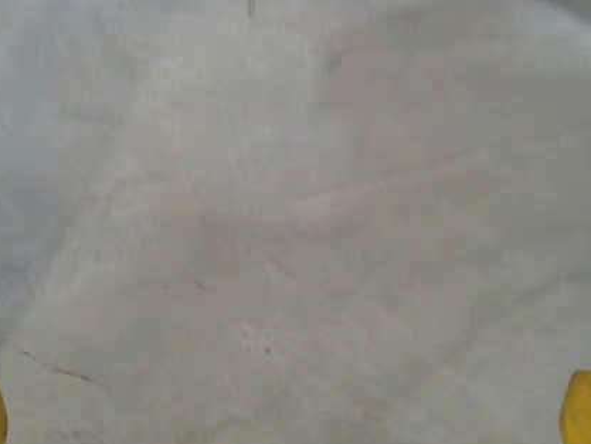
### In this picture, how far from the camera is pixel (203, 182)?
Somewhere near 7.0 in.

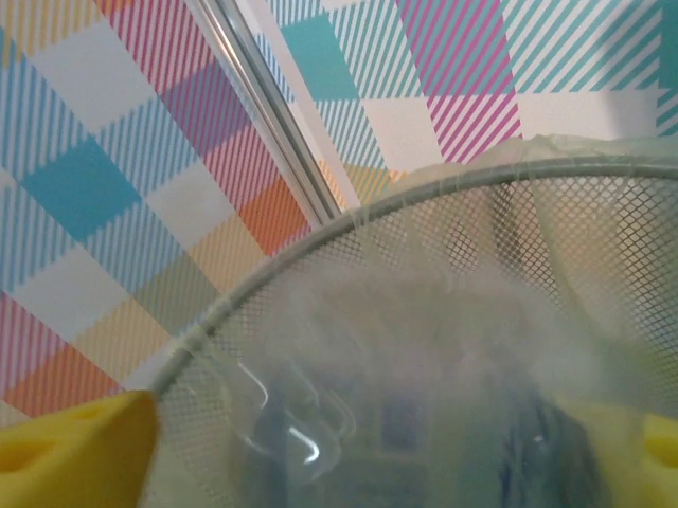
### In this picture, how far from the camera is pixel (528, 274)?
Somewhere near 8.2 in.

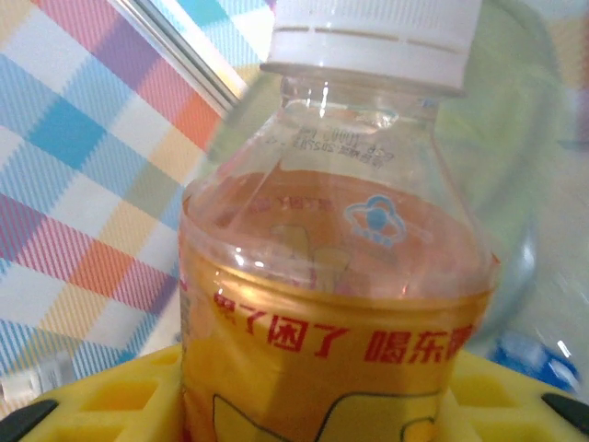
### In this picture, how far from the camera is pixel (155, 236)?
Somewhere near 29.2 in.

